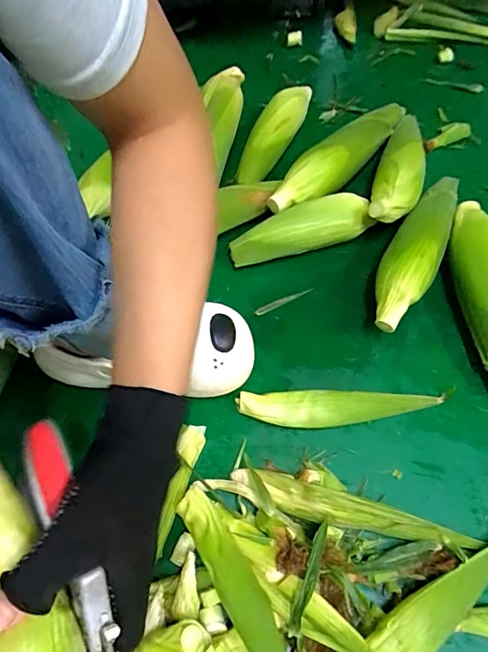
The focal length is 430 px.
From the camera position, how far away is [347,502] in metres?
0.426

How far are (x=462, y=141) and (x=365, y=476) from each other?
1.878ft

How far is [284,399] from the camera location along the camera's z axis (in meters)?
0.489

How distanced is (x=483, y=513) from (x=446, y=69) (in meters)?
0.792

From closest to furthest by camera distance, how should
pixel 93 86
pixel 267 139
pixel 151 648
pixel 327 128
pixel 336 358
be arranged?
pixel 93 86 → pixel 151 648 → pixel 336 358 → pixel 267 139 → pixel 327 128

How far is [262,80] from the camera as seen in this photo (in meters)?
0.850

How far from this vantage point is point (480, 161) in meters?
0.748

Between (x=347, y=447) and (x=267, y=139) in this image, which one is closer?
(x=347, y=447)

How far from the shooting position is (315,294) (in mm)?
595

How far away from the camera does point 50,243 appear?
0.259 m

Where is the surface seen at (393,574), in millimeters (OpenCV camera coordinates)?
(149, 247, 415)

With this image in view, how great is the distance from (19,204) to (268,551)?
0.357 m

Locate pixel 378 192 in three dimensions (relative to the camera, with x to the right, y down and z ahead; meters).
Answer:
(0.177, -0.172, 0.581)

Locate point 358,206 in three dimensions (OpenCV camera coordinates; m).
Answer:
(0.154, -0.158, 0.592)

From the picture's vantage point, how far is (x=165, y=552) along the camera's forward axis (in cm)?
43.6

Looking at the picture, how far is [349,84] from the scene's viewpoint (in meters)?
0.790

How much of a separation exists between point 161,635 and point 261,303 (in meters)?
0.389

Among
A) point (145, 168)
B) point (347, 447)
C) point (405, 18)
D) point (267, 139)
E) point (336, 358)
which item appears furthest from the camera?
point (405, 18)

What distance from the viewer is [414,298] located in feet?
1.742

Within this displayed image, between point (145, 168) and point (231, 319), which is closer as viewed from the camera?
point (145, 168)

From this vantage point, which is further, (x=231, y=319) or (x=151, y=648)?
(x=231, y=319)

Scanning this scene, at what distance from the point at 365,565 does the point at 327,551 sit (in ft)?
0.149

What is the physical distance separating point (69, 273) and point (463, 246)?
487 mm
